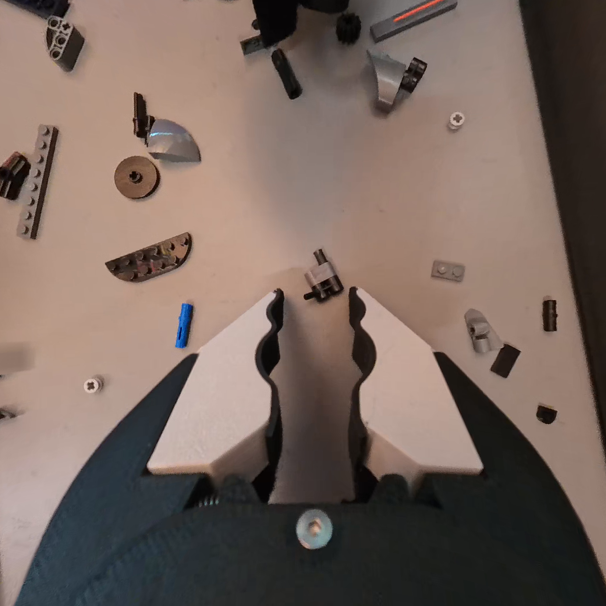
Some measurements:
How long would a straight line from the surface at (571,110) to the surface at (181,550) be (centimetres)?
~22.7cm
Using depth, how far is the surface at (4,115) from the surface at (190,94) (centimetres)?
~10.7cm
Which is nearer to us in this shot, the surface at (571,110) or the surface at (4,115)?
The surface at (571,110)
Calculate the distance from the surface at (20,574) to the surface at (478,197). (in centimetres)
~31.5cm
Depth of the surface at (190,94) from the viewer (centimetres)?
~17.9cm
